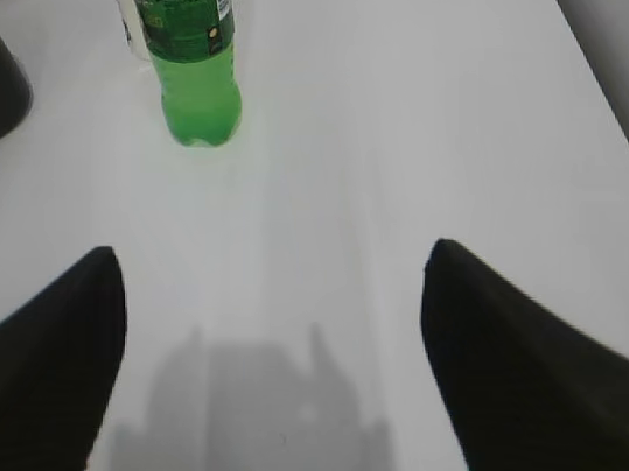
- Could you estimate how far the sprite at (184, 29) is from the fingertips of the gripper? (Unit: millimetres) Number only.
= 239
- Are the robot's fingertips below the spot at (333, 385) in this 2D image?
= no
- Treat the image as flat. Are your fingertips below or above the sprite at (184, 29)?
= below
